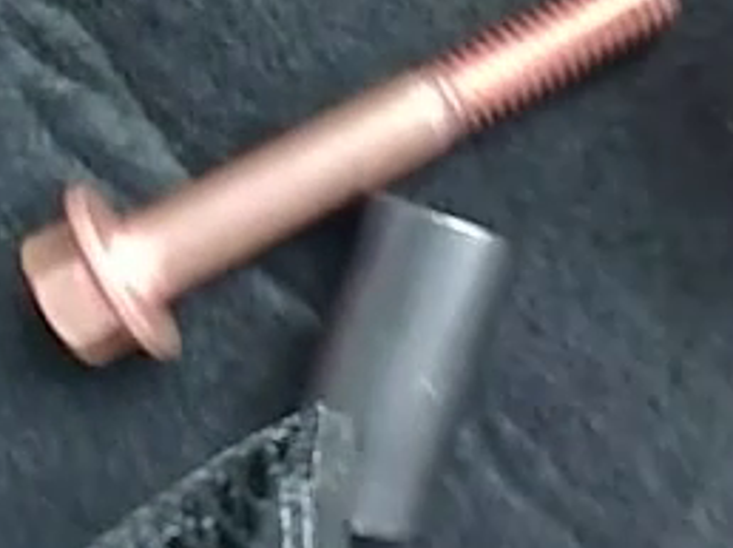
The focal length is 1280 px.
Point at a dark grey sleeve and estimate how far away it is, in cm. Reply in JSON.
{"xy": [419, 359], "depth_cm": 13.0}
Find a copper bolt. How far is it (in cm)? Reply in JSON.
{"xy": [350, 171], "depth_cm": 13.6}
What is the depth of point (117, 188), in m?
0.144
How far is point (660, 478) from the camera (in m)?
0.146
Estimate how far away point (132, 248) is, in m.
0.133
